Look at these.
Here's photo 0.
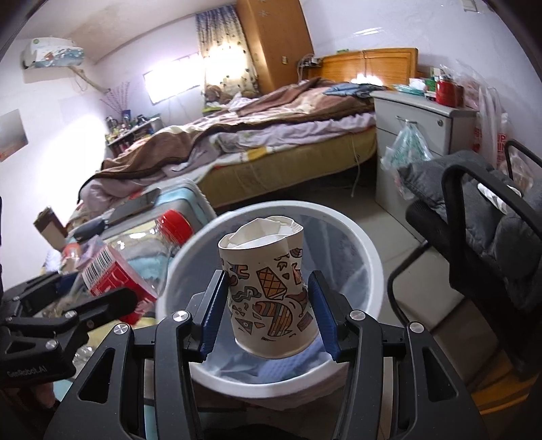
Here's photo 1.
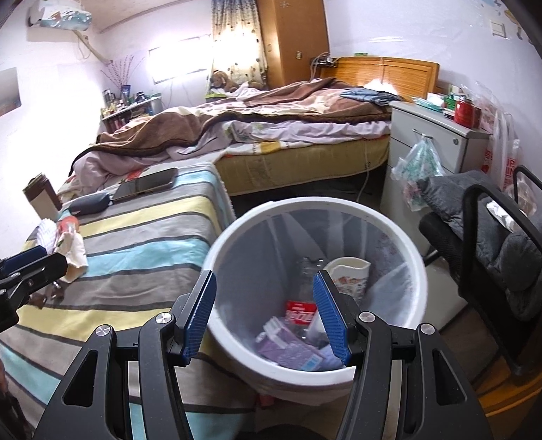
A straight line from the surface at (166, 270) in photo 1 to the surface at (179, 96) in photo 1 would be 2.958 m long.
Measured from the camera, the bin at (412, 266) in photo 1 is 0.197 m away.
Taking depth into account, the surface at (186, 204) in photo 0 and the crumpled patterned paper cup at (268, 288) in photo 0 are 0.338 m apart.
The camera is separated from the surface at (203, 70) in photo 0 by 2.101 m.
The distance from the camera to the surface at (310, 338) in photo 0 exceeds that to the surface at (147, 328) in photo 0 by 0.049 m.
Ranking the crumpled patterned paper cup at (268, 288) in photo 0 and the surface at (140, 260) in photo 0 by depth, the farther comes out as the surface at (140, 260) in photo 0.
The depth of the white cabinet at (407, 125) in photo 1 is 0.688 m.
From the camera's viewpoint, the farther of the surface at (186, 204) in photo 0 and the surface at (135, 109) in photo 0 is the surface at (135, 109) in photo 0.
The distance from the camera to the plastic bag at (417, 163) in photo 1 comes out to 0.652 m.
